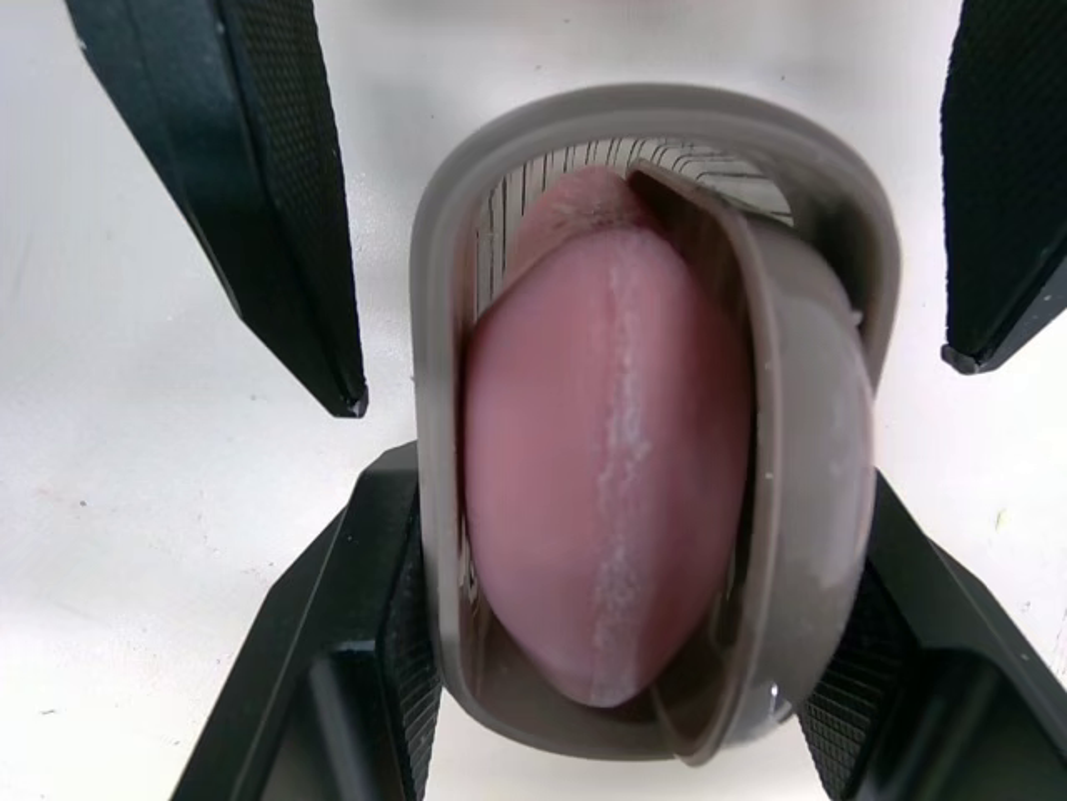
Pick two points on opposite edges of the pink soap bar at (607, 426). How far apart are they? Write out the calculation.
True size ≈ 5.3 cm
Endpoints: (607, 172), (607, 706)
Apparent size = 706 - 172 = 534 px
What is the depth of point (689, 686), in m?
0.06
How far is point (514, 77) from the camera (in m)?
0.12
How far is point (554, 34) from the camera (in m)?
0.12
